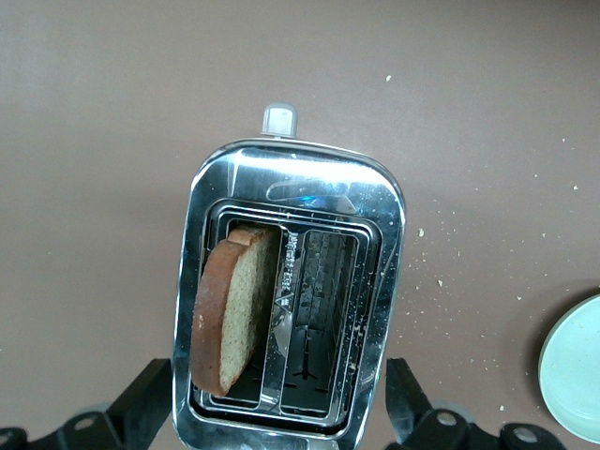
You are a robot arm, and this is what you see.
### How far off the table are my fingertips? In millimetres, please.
The drop is 269 mm.

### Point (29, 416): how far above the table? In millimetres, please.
It's 0 mm up.

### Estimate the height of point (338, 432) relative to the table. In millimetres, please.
It's 181 mm up.

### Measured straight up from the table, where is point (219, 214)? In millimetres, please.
Its height is 182 mm.

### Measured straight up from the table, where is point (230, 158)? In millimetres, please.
Its height is 182 mm.

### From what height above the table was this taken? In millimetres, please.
The camera is at 421 mm.

